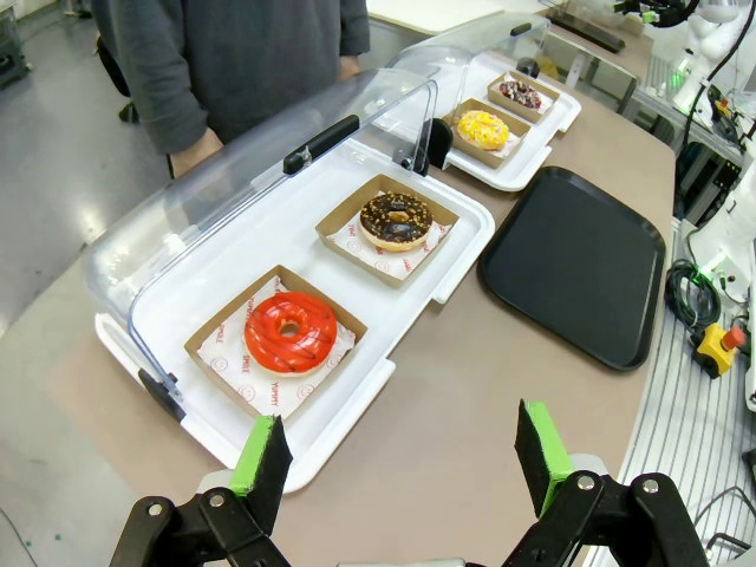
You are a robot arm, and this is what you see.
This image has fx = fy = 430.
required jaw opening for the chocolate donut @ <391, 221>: 9cm.
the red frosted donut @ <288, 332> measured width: 9cm.
